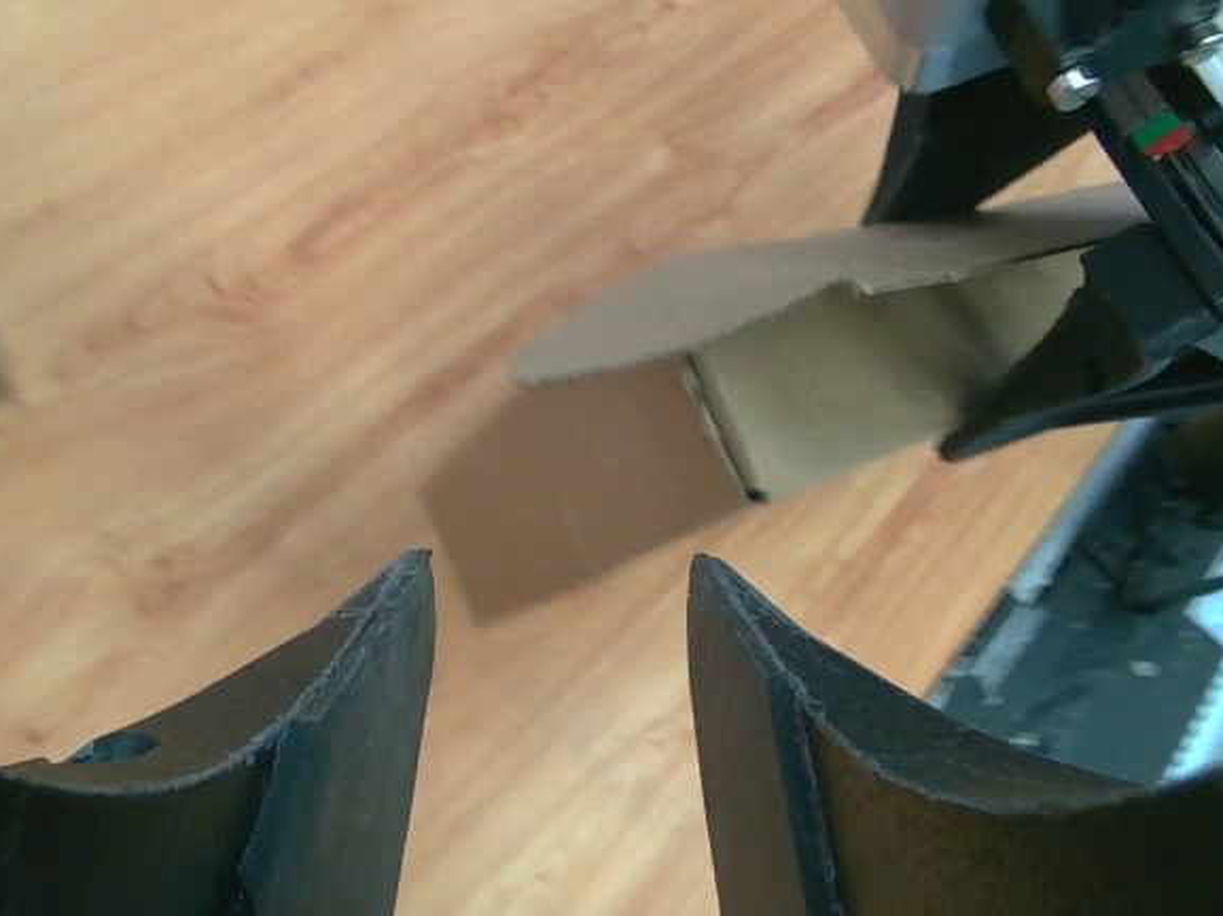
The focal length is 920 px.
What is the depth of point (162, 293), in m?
0.413
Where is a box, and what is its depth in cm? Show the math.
Position in the image: (772, 361)
Endpoints: (738, 249), (831, 478)
Apparent span = √((831 - 738)² + (478 - 249)²) = 247 px
Physical span ≈ 6.4 cm
Distance = focal length × physical span / apparent span = 920 × 6.4 / 247 = 23.8 cm
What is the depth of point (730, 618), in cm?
11.5
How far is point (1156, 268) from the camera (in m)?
0.154
